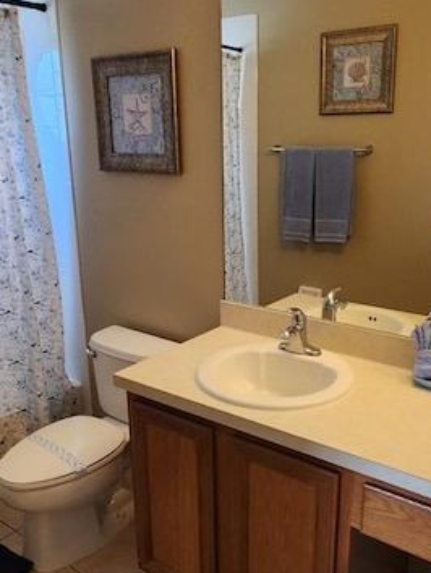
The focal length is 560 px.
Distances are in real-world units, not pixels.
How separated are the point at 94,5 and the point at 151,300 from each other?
45.4 inches

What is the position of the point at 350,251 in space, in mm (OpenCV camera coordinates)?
(420, -104, 1699)

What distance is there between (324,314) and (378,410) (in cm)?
45

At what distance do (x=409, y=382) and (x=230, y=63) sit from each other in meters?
1.15

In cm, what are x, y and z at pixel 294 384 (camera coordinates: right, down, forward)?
(25, 30, 170)

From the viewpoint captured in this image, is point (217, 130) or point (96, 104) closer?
point (217, 130)

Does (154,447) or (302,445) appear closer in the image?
(302,445)

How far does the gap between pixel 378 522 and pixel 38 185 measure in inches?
75.3

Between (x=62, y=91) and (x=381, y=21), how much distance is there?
1422 millimetres

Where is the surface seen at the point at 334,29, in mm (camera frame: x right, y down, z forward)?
(345, -730, 1605)

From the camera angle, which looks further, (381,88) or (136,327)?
(136,327)

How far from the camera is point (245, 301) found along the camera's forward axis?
6.50 feet

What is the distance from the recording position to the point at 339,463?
1.23m

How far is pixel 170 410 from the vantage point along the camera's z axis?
1566 mm

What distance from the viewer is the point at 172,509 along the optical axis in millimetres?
1657

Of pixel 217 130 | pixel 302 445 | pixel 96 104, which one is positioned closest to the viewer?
pixel 302 445

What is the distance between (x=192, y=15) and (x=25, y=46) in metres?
0.94

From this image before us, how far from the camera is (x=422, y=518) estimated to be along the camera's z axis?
115 centimetres

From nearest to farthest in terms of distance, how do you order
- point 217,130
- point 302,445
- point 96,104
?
point 302,445 < point 217,130 < point 96,104

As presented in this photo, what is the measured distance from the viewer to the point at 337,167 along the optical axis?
168cm

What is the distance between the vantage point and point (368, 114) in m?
1.59

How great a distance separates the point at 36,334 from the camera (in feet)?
8.28

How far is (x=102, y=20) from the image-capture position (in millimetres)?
2189
